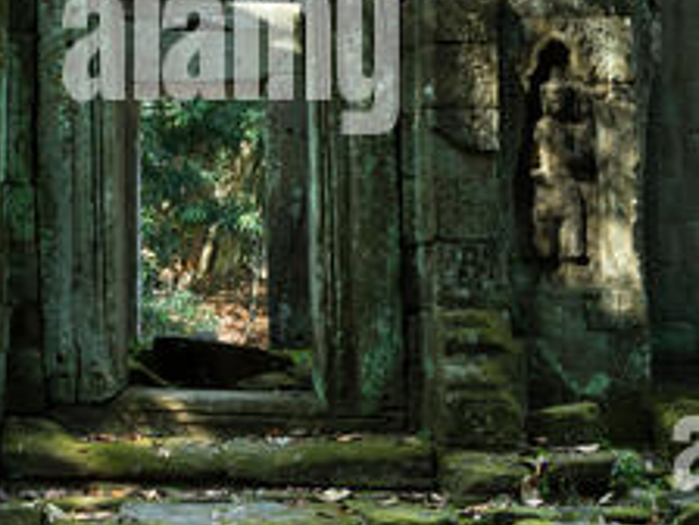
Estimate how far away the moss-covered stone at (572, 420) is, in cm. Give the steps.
Edge pixels: (531, 428), (603, 421)
True size ≈ 34.0 cm
Size in the image = √((603 - 531)² + (428 - 421)²) = 72 px
Focal length ≈ 1490 px
Depth = focal length · true size / size in the image = 1490 · 34.0 / 72 = 703.6 cm
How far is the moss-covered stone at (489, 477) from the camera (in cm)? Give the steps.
Edge pixels: (439, 476), (529, 476)
True size ≈ 38.9 cm
Size in the image = 529 - 439 = 90 px
Depth = focal length · true size / size in the image = 1490 · 38.9 / 90 = 644.0 cm
